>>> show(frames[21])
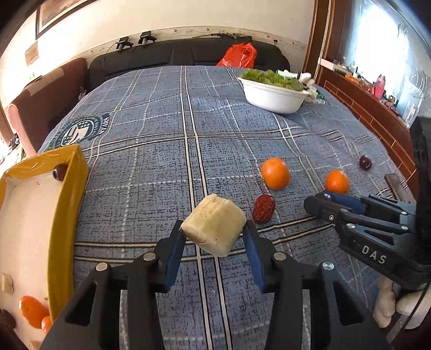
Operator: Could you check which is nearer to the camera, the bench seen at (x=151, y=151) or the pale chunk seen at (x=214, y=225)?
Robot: The pale chunk sits closer.
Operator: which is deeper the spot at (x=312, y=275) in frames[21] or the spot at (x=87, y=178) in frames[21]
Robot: I'd go with the spot at (x=87, y=178) in frames[21].
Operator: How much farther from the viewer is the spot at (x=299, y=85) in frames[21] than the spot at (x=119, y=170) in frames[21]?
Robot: Roughly 9.3 centimeters.
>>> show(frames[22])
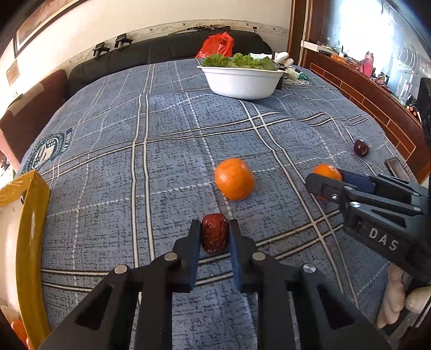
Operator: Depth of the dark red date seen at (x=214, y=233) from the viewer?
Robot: 10.9 centimeters.
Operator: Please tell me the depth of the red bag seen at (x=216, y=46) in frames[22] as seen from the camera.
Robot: Roughly 72.4 centimeters from the viewpoint.
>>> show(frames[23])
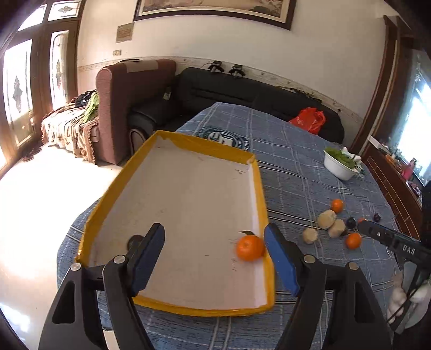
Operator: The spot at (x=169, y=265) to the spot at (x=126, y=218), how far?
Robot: About 9.3 centimeters, straight-line.
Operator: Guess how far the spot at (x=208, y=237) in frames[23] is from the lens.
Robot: Depth: 23.0 centimeters.
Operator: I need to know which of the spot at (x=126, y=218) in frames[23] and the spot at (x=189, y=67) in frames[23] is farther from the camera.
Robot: the spot at (x=189, y=67) in frames[23]
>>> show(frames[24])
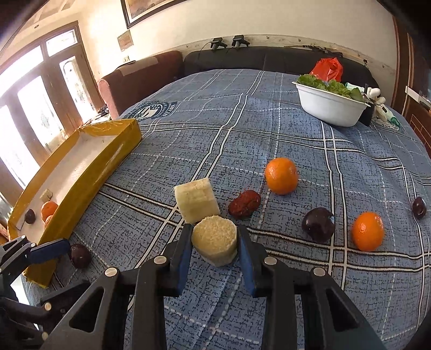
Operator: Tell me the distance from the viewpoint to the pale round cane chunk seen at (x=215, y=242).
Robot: Its depth is about 10.3 centimeters.
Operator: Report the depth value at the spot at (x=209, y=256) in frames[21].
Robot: It's about 13.2 centimeters away.
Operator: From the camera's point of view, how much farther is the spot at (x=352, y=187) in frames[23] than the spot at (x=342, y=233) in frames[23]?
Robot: Roughly 15.6 centimeters farther from the camera.
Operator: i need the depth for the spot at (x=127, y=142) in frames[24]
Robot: It's about 24.2 centimeters away.
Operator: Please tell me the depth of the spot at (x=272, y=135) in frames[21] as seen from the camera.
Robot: Somewhere near 25.0 centimeters.
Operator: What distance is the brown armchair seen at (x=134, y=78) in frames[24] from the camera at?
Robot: The depth is 108.0 centimeters.
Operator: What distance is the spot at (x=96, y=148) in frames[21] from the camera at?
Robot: 21.2 centimeters.
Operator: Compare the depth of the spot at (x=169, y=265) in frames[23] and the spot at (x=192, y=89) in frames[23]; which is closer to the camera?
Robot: The spot at (x=169, y=265) in frames[23] is nearer.
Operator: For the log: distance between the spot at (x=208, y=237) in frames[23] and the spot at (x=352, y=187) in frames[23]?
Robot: I get 52.9 centimeters.
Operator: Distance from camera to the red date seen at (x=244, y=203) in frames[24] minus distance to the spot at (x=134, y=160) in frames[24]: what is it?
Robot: -9.7 centimeters.
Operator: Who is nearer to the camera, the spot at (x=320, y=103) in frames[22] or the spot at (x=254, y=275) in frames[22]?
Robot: That would be the spot at (x=254, y=275) in frames[22].
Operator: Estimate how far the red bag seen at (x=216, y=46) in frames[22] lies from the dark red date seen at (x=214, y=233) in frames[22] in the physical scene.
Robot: I'd say 102.2 centimeters.
